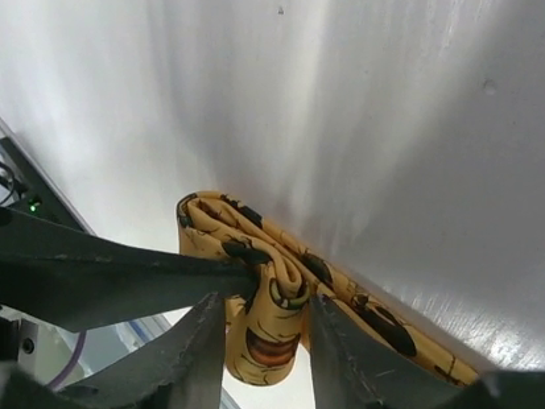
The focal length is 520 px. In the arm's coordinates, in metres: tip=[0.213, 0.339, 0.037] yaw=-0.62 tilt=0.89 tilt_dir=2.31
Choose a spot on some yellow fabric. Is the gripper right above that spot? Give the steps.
Yellow fabric: pixel (218, 228)
Where the gripper would land: (272, 274)
Error right in the image ~ -0.025 m
Error up in the image ~ 0.001 m
Image right, in the arm's axes = (cos(yaw), sin(yaw)) = (cos(-0.62), sin(-0.62)) = (0.814, -0.581)
Image up, in the arm's axes = (-sin(yaw), cos(yaw)) = (0.581, 0.814)
Move = error right * image right + error up * image up = -0.025 * (0.814, -0.581) + 0.001 * (0.581, 0.814) = (-0.020, 0.015) m
Goal = tip + move = (0.213, 0.339) + (-0.020, 0.015) = (0.193, 0.354) m
Distance to move = sqrt((-0.020)**2 + 0.015**2) = 0.025 m
Lined up (within 0.02 m)? 0.025 >= 0.02, so no
